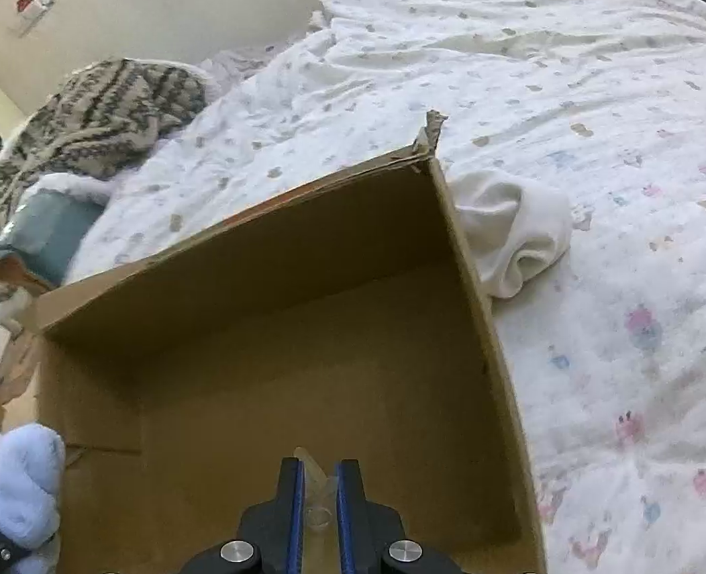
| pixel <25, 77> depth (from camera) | 1.179 m |
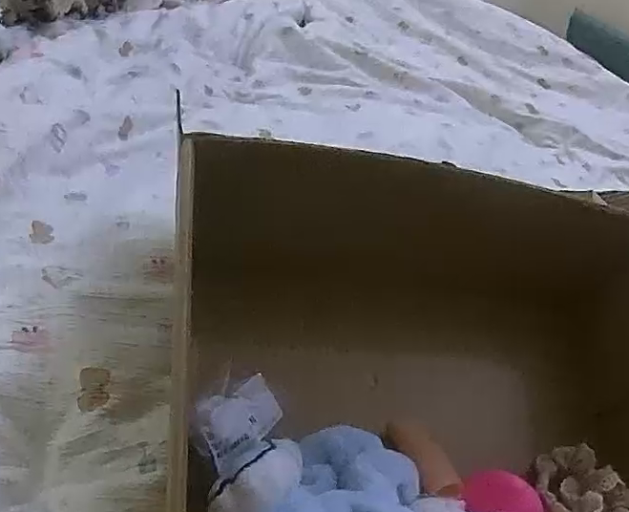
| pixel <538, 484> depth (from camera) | 0.297 m |
